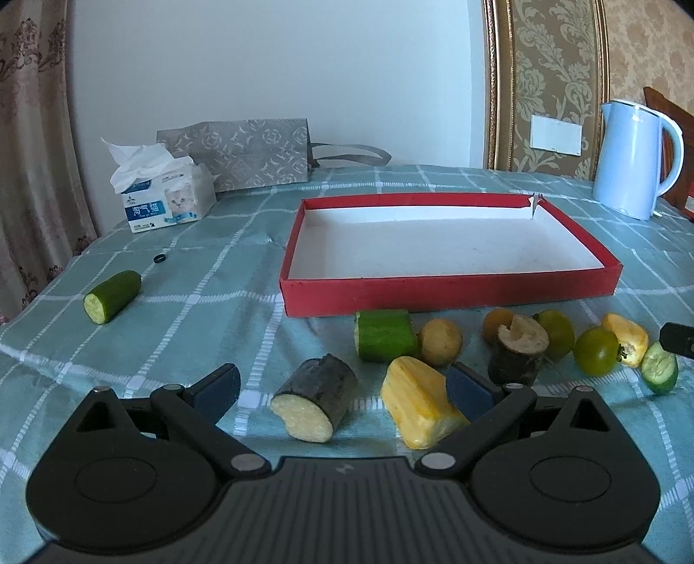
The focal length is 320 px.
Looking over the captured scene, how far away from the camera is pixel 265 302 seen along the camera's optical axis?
26.6 cm

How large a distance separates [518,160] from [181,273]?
0.79m

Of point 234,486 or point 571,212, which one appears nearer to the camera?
point 234,486

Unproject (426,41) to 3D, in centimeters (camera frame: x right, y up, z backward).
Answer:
(20.6, 62.7, -62.9)

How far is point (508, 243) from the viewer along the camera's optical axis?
1.088ft

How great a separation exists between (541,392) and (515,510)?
0.525 ft

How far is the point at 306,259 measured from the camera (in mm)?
315

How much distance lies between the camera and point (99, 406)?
73mm

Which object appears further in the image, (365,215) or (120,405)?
(365,215)

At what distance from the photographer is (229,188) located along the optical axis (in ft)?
1.73

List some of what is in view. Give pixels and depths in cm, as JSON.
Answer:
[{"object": "checked worktop", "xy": [208, 303], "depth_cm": 26.7}, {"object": "red tray", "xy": [451, 290], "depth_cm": 22.9}, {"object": "dark-skinned chunk", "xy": [315, 397], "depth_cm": 14.3}]

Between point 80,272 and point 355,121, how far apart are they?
702 mm

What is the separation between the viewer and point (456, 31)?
0.60 metres

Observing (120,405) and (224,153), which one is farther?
(224,153)

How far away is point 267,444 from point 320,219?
11.20 inches

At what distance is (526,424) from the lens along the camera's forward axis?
0.271ft

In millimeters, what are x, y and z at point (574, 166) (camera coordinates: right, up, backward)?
(636, 340, -688)

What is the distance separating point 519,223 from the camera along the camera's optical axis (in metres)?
0.38
